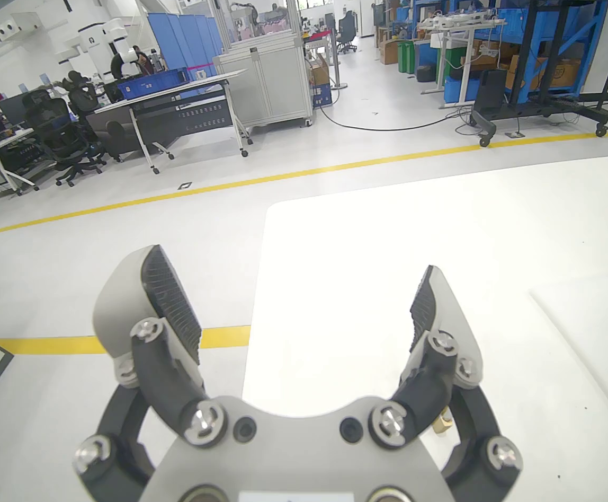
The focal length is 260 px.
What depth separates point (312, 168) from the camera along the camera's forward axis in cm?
218.2

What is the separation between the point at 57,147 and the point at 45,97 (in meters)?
0.64

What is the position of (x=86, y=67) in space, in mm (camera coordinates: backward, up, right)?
(-3238, 2528, -2989)

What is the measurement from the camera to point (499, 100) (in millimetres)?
1956

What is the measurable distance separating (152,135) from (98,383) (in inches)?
105.22

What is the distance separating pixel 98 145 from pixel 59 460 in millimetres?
3896

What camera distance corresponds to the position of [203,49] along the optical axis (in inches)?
256.80

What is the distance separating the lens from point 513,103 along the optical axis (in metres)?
2.05

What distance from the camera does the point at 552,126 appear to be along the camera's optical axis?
1989mm

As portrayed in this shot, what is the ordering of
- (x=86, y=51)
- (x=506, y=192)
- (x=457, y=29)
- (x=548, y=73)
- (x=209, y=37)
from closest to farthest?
(x=506, y=192), (x=548, y=73), (x=457, y=29), (x=86, y=51), (x=209, y=37)

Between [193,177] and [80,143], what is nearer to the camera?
[193,177]

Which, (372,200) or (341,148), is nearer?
(372,200)

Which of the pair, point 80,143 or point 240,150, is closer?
point 240,150

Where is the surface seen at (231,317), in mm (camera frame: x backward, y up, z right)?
(-1210, -321, -350)

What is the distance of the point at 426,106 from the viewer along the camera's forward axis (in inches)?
111.14

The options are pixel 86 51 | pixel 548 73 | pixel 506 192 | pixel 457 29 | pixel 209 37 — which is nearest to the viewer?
pixel 506 192

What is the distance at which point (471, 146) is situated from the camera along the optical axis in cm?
199.7

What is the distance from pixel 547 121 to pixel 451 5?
235.9 centimetres

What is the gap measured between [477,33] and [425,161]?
6.789 feet

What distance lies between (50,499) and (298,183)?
211.1cm

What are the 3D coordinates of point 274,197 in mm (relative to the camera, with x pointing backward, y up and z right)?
(-1940, 407, -227)

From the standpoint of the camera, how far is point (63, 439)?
2.963 ft

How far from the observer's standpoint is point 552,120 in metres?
2.08
